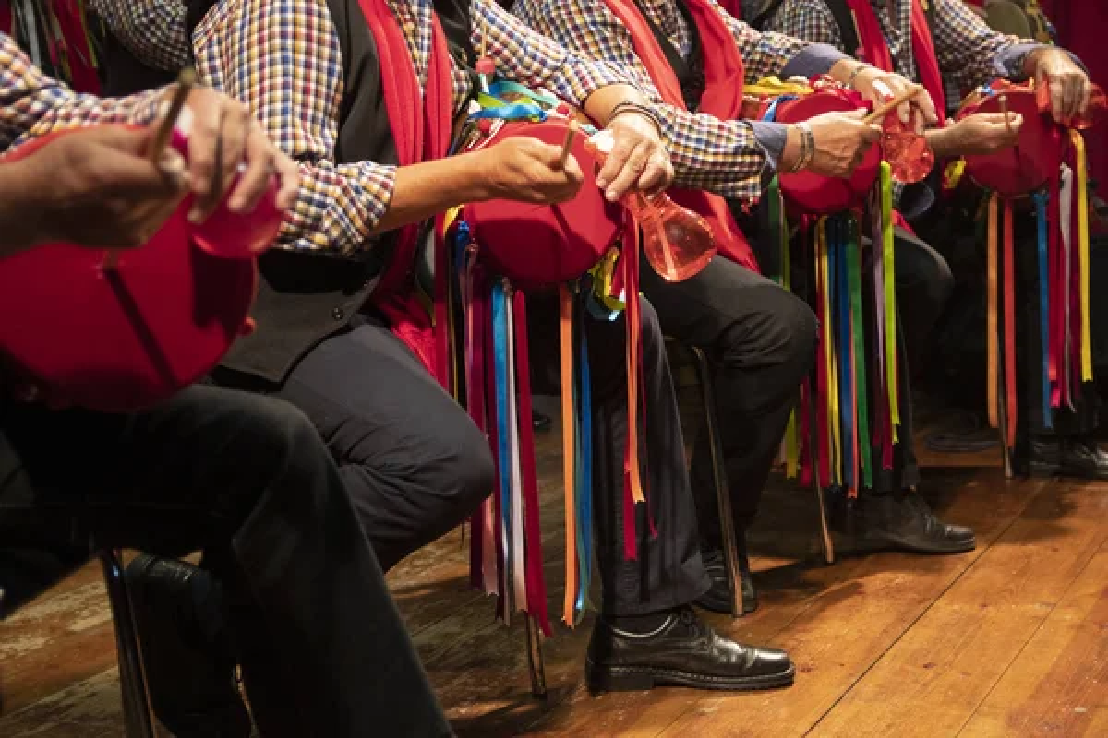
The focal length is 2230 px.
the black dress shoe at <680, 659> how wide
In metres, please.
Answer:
0.11 meters
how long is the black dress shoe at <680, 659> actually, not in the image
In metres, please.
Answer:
0.28 meters
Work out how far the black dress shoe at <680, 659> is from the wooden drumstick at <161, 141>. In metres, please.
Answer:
1.29 meters
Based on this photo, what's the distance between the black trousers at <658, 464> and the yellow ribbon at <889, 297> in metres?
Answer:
0.67 meters
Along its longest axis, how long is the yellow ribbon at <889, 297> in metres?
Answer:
0.44 meters
